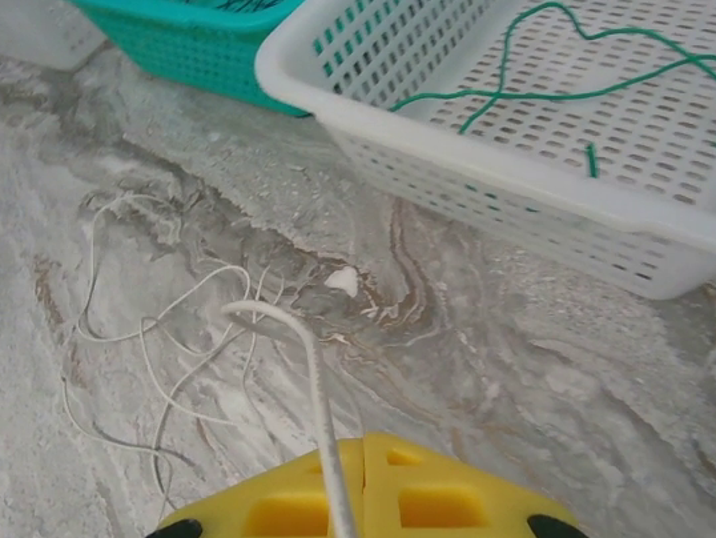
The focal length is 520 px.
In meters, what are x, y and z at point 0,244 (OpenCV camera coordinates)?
(-0.264, -0.018, 0.379)

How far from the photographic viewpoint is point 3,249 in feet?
1.231

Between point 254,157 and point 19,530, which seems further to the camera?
point 254,157

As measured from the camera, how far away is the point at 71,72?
0.495 metres

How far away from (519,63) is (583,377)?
0.235 m

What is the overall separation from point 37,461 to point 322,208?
21.6cm

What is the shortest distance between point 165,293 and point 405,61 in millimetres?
216

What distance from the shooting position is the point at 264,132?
39.2 centimetres

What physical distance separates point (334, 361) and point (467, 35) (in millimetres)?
264

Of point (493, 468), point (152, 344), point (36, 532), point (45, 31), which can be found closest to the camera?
point (493, 468)

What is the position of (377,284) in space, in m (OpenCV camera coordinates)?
(0.011, 0.009, 0.300)

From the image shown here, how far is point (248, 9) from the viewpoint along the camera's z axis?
1.623 feet

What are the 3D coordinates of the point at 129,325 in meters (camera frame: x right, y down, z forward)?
(-0.140, 0.035, 0.317)

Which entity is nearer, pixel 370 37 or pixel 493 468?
pixel 493 468

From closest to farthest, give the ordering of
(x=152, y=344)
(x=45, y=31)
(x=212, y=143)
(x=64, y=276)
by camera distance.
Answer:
(x=152, y=344), (x=64, y=276), (x=212, y=143), (x=45, y=31)

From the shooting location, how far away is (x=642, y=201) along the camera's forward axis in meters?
0.173

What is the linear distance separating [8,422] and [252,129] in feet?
0.819

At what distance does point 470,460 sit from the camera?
0.238 metres

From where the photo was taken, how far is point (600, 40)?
14.50 inches

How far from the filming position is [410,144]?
209 millimetres

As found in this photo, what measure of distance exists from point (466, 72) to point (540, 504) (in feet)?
1.179

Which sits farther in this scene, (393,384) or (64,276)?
(64,276)

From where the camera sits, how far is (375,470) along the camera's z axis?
0.076 metres
